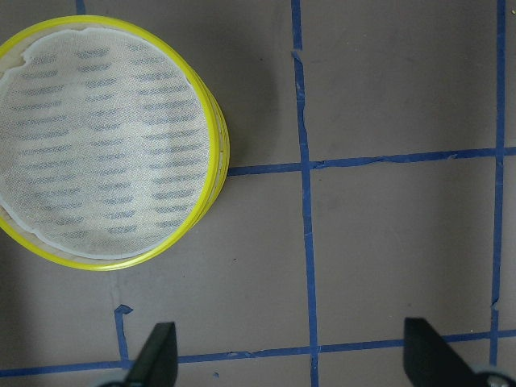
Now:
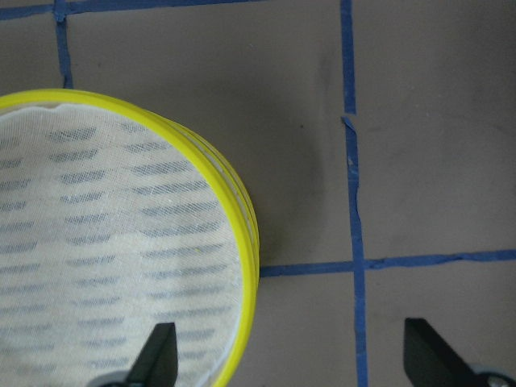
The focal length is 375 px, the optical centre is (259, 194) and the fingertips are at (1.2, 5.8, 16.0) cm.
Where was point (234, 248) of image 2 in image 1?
[206, 131]
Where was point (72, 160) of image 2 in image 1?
[94, 70]
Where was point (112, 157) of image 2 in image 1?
[121, 68]
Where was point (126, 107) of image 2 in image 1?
[134, 27]
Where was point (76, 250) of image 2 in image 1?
[97, 134]
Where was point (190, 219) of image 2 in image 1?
[176, 112]
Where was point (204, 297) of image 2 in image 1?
[186, 167]
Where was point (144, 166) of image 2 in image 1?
[144, 74]
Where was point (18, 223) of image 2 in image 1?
[56, 116]
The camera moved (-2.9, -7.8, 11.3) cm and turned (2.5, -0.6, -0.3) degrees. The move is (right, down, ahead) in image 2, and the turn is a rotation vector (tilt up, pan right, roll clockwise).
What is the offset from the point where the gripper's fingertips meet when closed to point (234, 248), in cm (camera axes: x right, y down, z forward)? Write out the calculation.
Match in image 1: (206, 131)
Lens distortion: small
Without the rotation = (206, 131) rotated by (-2.5, 0.6, 0.3) degrees = (211, 148)
Disparity in y = 148 − 248 = -100 px
Pixels from centre = 148 − 194 = -46 px
Depth = (focal length × move down − pixels from centre × move ahead) / disparity = (375 × (-7.8) − (-46) × 11.3) / (-100) = (-2925 − (-519.8)) / (-100) = -2405.2 / (-100) = 24.1 cm
Right of the camera = (x − centre x) × depth / focal length = (234 − 259) × 24.1 / 375 = -1.6 cm
Down from the camera = (y − centre y) × depth / focal length = (248 − 194) × 24.1 / 375 = 3.5 cm
From the fingertips = (right, down, depth) − fingertips = (-1.6, 3.5, 24.1) − (1.2, 5.8, 16.0) = (-2.8, -2.3, 8.1) cm
Between the fingers? no
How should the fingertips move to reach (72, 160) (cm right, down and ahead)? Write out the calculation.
Match in image 1: (94, 70)
Lens distortion: small
Without the rotation = (94, 70) rotated by (-2.5, 0.6, 0.3) degrees = (101, 88)
Disparity in y = 88 − 160 = -72 px
Pixels from centre = 88 − 194 = -106 px
Depth = (focal length × move down − pixels from centre × move ahead) / disparity = (375 × (-7.8) − (-106) × 11.3) / (-72) = (-2925 − (-1197.8)) / (-72) = -1727.2 / (-72) = 24.0 cm
Right of the camera = (x − centre x) × depth / focal length = (72 − 259) × 24.0 / 375 = -12.0 cm
Down from the camera = (y − centre y) × depth / focal length = (160 − 194) × 24.0 / 375 = -2.2 cm
From the fingertips = (right, down, depth) − fingertips = (-12.0, -2.2, 24.0) − (1.2, 5.8, 16.0) = (-13.2, -8.0, 8.0) cm
Between the fingers? no
